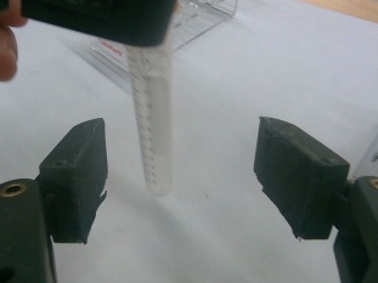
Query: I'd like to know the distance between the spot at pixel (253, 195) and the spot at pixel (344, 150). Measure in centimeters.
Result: 8.1 cm.
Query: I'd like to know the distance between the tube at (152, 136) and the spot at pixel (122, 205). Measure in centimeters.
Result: 8.1 cm.
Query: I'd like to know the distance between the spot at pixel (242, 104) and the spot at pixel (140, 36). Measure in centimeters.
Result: 17.3 cm.
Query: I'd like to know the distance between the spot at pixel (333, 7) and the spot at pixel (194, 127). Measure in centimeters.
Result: 29.4 cm.
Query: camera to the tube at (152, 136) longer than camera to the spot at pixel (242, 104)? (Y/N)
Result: N.
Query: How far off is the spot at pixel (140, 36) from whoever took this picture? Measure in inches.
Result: 2.8 in.
